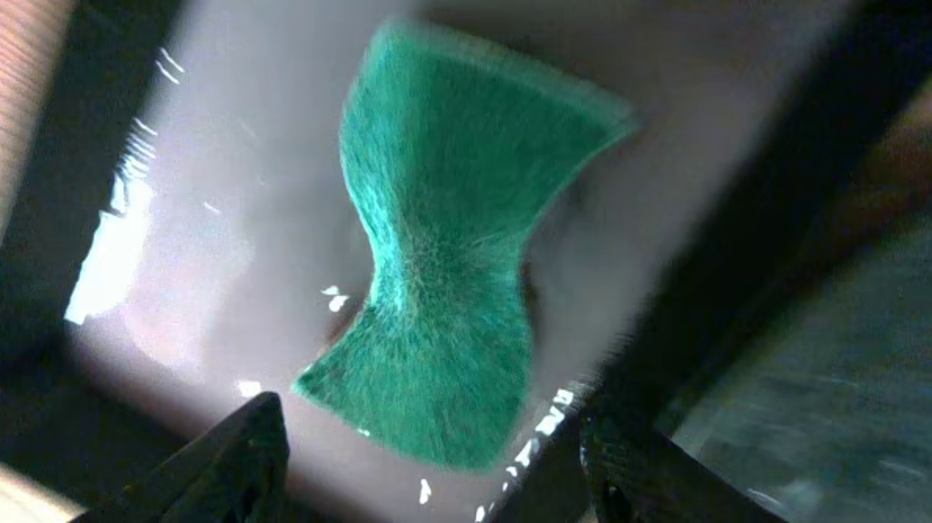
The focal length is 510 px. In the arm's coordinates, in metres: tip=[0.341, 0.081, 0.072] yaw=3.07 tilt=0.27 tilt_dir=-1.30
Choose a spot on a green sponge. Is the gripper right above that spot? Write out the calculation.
Green sponge: at (473, 130)
Spot straight below the gripper: (445, 330)
Offset right in the picture ≈ 0.006 m
Offset up in the picture ≈ 0.054 m
Picture right, in the arm's axes = (cos(yaw), sin(yaw)) = (cos(3.07), sin(3.07)) = (-0.997, 0.072)
Picture up, in the arm's axes = (-sin(yaw), cos(yaw)) = (-0.072, -0.997)
Move = offset right * picture right + offset up * picture up = 0.006 * (-0.997, 0.072) + 0.054 * (-0.072, -0.997) = (-0.010, -0.053) m
Target = tip + move = (0.341, 0.081) + (-0.010, -0.053) = (0.331, 0.028) m
Length of the move = sqrt((-0.010)^2 + (-0.053)^2) = 0.054 m
Lined up (within 0.02 m)? 0.054 >= 0.02, so no
